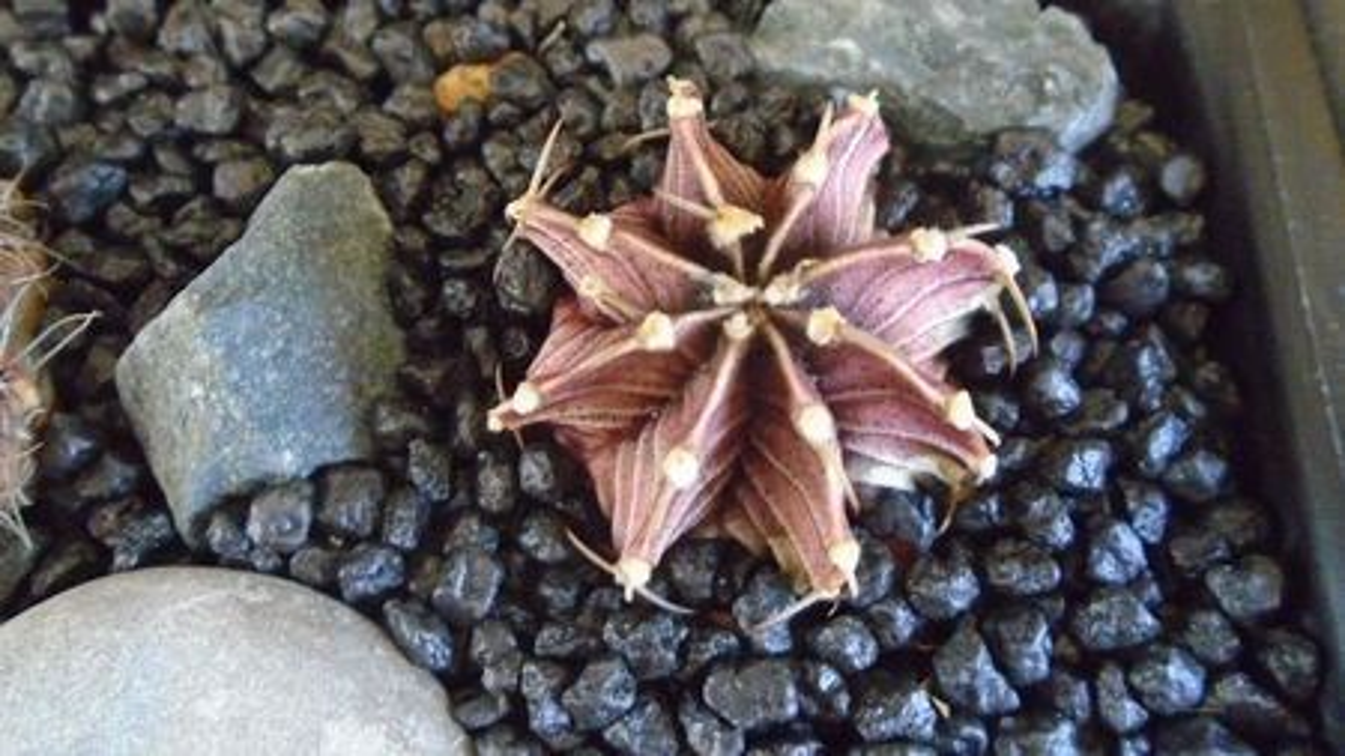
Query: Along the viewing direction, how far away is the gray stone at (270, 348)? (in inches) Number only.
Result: 9.7
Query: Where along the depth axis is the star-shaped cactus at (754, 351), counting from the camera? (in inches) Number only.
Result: 9.1
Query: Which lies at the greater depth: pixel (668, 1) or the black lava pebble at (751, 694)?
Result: pixel (668, 1)
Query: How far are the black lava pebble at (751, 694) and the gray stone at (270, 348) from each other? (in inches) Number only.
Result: 2.1
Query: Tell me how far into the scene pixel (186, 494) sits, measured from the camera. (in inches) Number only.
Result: 9.6
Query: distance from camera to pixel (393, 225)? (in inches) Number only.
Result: 10.1
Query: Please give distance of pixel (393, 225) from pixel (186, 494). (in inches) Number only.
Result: 1.3
